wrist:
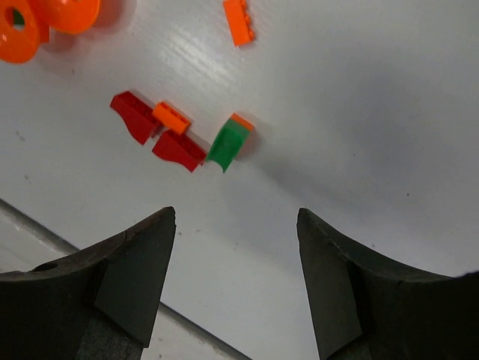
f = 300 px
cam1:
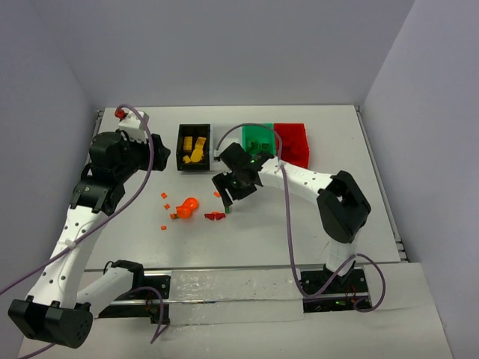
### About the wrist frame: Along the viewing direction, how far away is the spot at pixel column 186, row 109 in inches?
7.8 inches.

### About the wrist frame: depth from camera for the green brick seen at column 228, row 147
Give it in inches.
7.1 inches.

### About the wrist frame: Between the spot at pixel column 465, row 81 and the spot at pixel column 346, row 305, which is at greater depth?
The spot at pixel column 465, row 81.

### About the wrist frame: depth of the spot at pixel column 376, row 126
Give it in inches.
7.0 inches.

